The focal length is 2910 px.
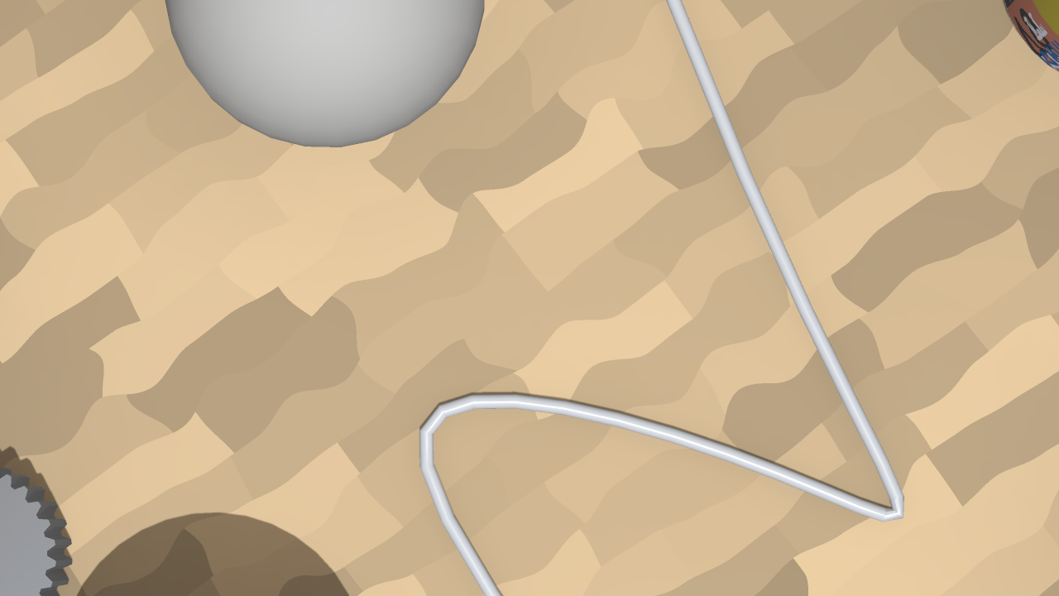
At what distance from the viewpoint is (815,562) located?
63.1cm

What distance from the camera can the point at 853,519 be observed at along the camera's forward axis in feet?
2.072

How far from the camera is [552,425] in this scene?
24.92 inches

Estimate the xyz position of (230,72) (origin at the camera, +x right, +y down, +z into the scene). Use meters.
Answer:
(-0.060, -0.045, 0.586)

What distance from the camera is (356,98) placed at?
23.03 inches

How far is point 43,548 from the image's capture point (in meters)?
0.609

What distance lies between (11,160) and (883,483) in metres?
0.203

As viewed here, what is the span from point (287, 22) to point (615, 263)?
0.102 meters

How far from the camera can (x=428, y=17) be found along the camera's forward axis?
583 mm

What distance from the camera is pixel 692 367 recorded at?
634mm

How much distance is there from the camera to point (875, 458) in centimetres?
63.0

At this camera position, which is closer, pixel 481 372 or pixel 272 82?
pixel 272 82

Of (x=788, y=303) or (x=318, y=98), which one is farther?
(x=788, y=303)

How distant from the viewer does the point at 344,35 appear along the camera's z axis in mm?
576

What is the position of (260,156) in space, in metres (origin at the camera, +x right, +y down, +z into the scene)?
(-0.059, -0.031, 0.637)

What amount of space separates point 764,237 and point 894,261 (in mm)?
29

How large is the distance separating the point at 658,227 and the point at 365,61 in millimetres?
89

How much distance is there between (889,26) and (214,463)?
17.6 centimetres

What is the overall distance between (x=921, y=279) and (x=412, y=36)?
0.131 m

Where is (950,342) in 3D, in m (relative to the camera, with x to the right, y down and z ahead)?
(0.092, 0.010, 0.634)
